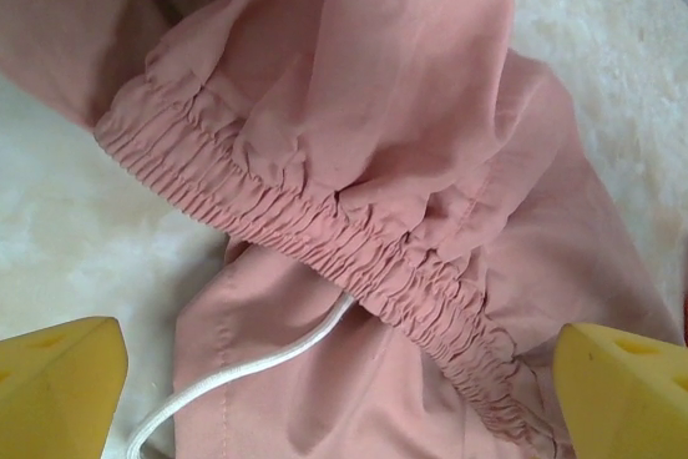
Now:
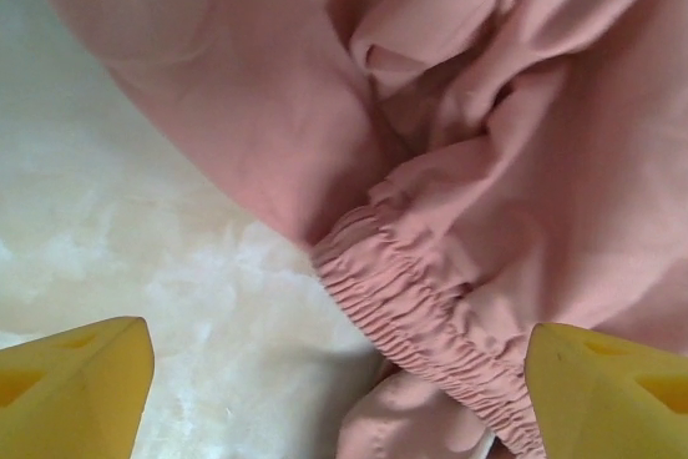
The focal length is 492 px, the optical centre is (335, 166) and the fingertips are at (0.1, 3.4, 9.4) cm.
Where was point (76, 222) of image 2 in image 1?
out of view
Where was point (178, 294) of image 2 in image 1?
[100, 281]
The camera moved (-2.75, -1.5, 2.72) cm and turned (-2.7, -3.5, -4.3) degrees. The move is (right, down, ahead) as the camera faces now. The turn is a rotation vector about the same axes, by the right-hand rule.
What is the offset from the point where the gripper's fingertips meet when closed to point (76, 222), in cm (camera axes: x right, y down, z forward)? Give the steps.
Same point in image 1: out of view, so can't triangulate
Depth ≈ 14.9 cm
Right of the camera = (x − centre x) × depth / focal length = (76 − 335) × 14.9 / 492 = -7.8 cm
Down from the camera = (y − centre y) × depth / focal length = (222 − 166) × 14.9 / 492 = 1.7 cm
Offset = (right, down, depth) − fingertips = (-7.8, 1.7, 14.9) − (0.1, 3.4, 9.4) = (-7.9, -1.7, 5.5) cm
Would the fingertips close on that exact spot? no
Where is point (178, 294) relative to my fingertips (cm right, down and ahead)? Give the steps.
Same point in image 1: (100, 281)
Lens distortion: small
Without the rotation = (100, 281) rotated by (2.7, 3.5, 4.3) degrees = (131, 238)
Parallax in y = 238 − 294 = -56 px
Pixels from centre = 238 − 166 = 72 px
Depth = (focal length × move down − pixels from centre × move ahead) / parallax = (492 × (-1.5) − 72 × 2.72) / (-56) = (-738 − 195.84) / (-56) = -933.84 / (-56) = 16.7 cm
Right of the camera = (x − centre x) × depth / focal length = (178 − 335) × 16.7 / 492 = -5.3 cm
Down from the camera = (y − centre y) × depth / focal length = (294 − 166) × 16.7 / 492 = 4.3 cm
Offset = (right, down, depth) − fingertips = (-5.3, 4.3, 16.7) − (0.1, 3.4, 9.4) = (-5.4, 0.9, 7.3) cm
Would the fingertips close on that exact spot? no
